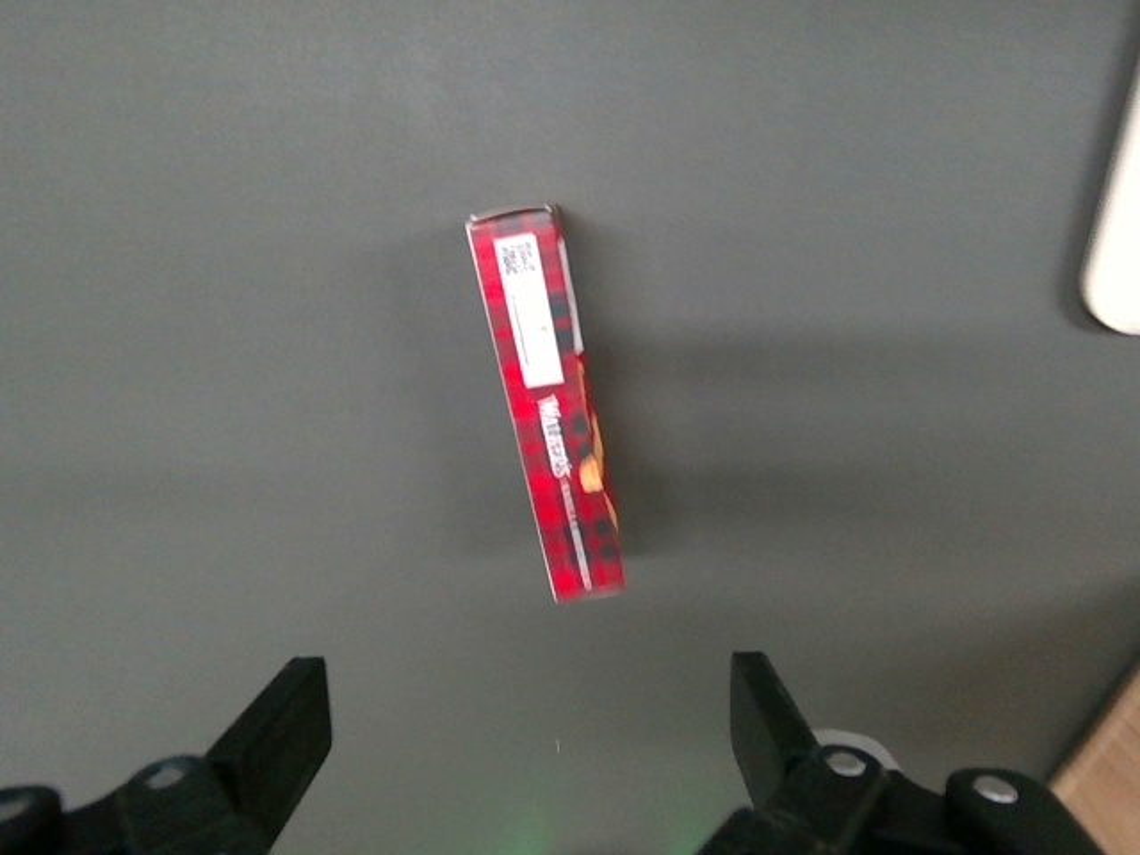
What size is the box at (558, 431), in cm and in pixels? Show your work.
Actual span ≈ 21.1 cm
Edges: (510, 211), (595, 596)
Apparent span = √((595 - 510)² + (596 - 211)²) = 394 px
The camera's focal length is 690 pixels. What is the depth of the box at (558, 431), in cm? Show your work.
Distance from the camera = focal length × actual span / apparent span = 690 × 21.1 / 394 = 37.0 cm
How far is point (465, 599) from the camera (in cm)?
50.3
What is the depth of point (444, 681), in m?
0.528
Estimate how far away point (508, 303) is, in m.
0.347
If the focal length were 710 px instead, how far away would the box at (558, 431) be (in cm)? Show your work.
Distance from the camera = focal length × actual span / apparent span = 710 × 21.1 / 394 = 38.0 cm
